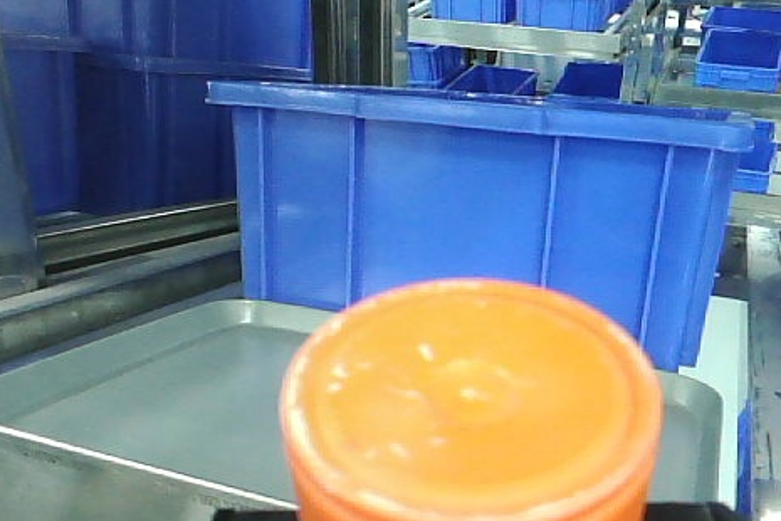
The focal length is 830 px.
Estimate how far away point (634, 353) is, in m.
0.098
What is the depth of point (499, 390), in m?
0.094
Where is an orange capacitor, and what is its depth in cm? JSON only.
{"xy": [471, 414], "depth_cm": 9.1}
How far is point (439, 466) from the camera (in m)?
0.084
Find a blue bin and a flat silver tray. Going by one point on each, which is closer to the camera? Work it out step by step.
Blue bin: at (477, 212), depth ~ 53.6 cm
Flat silver tray: at (140, 397), depth ~ 46.0 cm
Comparison: 46.0 < 53.6
Answer: flat silver tray
